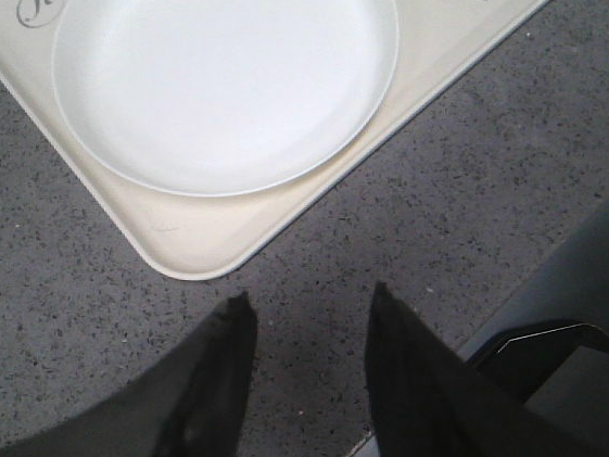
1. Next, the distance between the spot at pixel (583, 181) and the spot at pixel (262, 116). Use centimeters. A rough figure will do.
17cm
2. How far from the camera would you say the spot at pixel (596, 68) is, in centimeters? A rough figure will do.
28cm
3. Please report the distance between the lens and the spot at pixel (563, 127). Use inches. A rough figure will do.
11in
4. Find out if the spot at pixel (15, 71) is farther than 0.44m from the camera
Nope
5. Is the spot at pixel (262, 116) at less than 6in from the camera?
Nope
